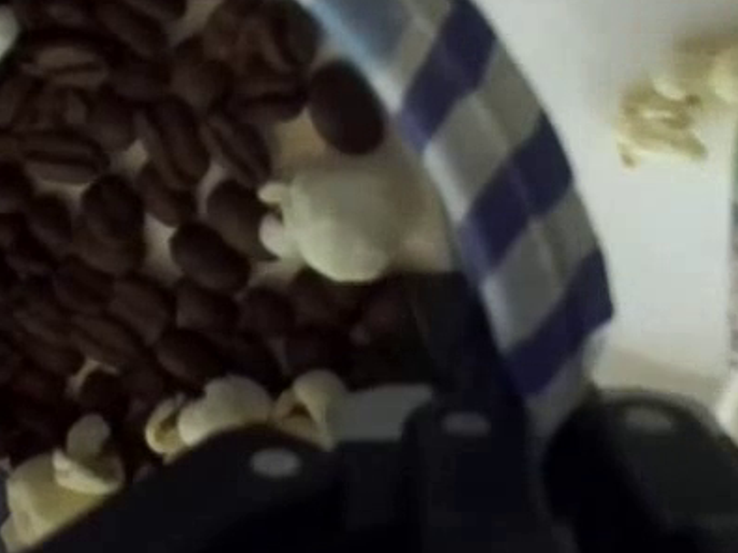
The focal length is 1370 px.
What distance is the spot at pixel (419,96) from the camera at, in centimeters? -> 13.2
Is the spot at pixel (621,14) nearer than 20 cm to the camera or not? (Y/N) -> N
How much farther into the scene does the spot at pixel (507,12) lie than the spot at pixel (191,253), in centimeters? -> 17.6
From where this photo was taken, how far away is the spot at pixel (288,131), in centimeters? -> 16.9
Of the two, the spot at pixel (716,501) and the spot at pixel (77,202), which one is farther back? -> spot at pixel (77,202)
